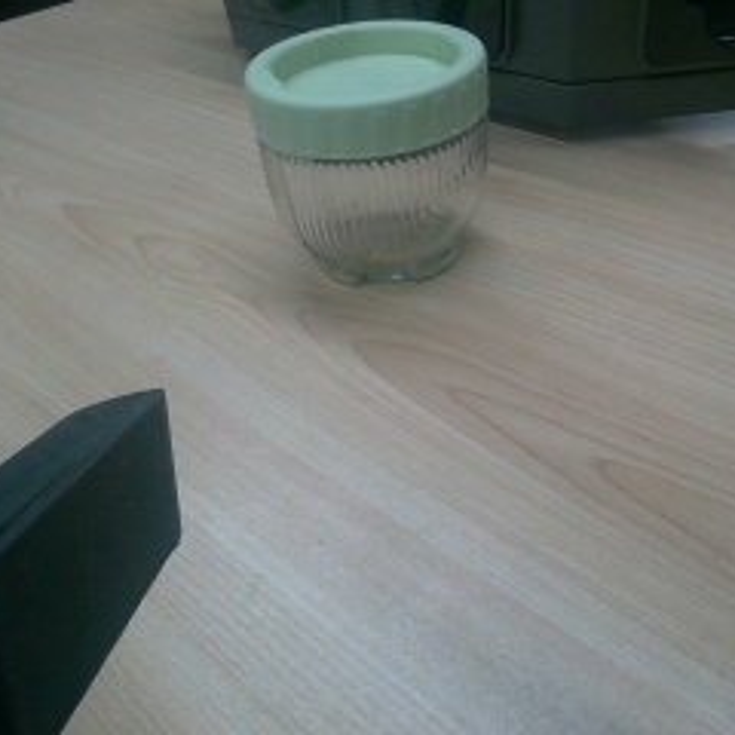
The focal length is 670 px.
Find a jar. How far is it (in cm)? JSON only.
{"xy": [344, 117], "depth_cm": 19.0}
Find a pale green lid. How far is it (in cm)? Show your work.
Pixel: (381, 102)
Opposite edges: (249, 90), (485, 90)
Size in pixels = 485 − 249 = 236 px
Physical size ≈ 7.2 cm
Distance from the camera = focal length × physical size ÷ size in pixels = 670 × 7.2 ÷ 236 = 20.4 cm
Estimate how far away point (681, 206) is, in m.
0.273
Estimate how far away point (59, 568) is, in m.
0.066
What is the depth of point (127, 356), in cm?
22.8
